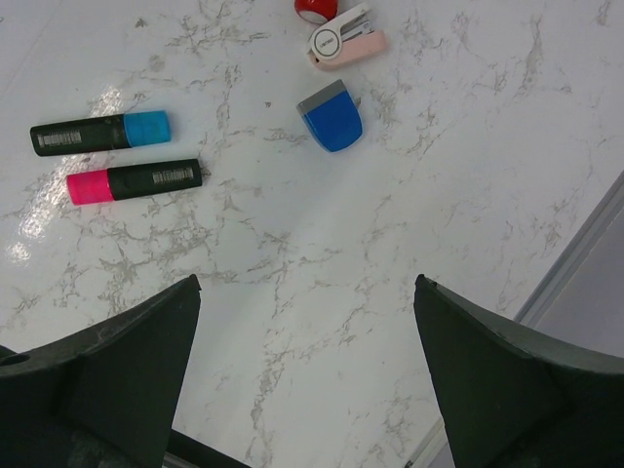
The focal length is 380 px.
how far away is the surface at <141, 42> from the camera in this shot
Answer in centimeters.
Approximately 31 cm.
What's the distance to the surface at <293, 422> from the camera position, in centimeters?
Approximately 39 cm.
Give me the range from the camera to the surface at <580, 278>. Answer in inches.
Approximately 18 in.
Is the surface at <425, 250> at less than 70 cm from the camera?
Yes.
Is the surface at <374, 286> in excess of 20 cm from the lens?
Yes.
